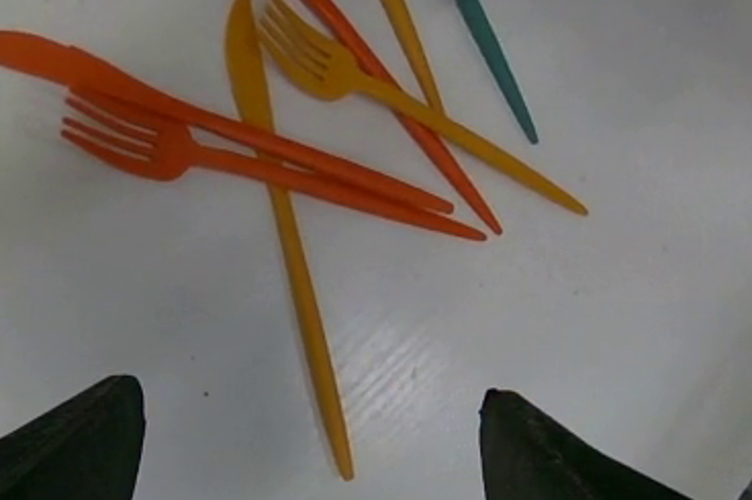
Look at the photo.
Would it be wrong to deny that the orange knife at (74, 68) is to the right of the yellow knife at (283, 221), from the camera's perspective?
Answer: no
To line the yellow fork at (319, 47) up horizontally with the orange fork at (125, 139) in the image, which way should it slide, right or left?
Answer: left
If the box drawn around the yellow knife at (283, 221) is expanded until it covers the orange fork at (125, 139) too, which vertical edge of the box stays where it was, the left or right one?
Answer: right
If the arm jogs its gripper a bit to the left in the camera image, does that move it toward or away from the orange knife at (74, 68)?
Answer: toward
